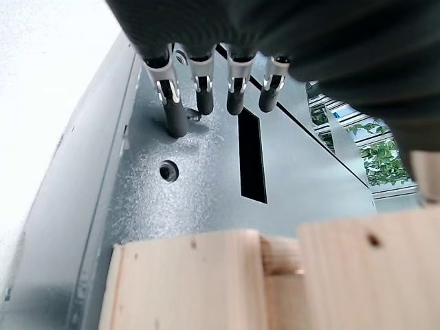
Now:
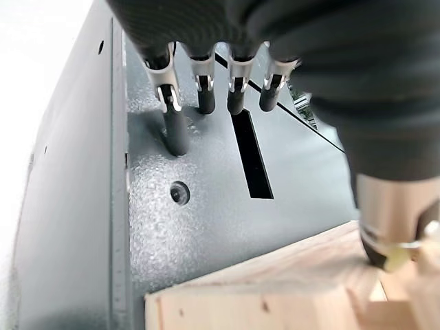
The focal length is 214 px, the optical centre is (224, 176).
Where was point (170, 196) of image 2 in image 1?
[158, 172]
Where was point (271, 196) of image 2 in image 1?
[265, 200]
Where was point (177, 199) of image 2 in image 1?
[166, 177]
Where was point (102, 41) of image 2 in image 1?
hidden
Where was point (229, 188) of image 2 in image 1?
[221, 180]
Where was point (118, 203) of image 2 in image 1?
[111, 167]
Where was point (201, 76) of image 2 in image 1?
on the gripper
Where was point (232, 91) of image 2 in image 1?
on the gripper
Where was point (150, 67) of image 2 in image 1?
on the gripper
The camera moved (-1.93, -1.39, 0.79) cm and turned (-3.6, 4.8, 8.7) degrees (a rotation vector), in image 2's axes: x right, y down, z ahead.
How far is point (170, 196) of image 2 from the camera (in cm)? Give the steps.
Match in image 1: (158, 172)
Lens distortion: small
Corrected for the turn = (158, 172) rotated by (3.6, -4.8, -8.7) degrees = (137, 170)
Parallax in x = 137 − 170 = -33 px
Pixels from centre = 137 − 224 = -87 px
Depth = (focal length × move right − pixels from centre × move ahead) ÷ parallax = (214 × (-1.93) − (-87) × 0.79) ÷ (-33) = (-413.02 − (-68.73)) ÷ (-33) = -344.29 ÷ (-33) = 10.4 cm
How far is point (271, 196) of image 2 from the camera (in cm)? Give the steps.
Match in image 1: (265, 200)
Lens distortion: small
Corrected for the turn = (265, 200) rotated by (3.6, -4.8, -8.7) degrees = (249, 181)
Parallax in x = 249 − 271 = -22 px
Pixels from centre = 249 − 224 = 25 px
Depth = (focal length × move right − pixels from centre × move ahead) ÷ parallax = (214 × (-1.93) − 25 × 0.79) ÷ (-22) = (-413.02 − 19.75) ÷ (-22) = -432.77 ÷ (-22) = 19.7 cm
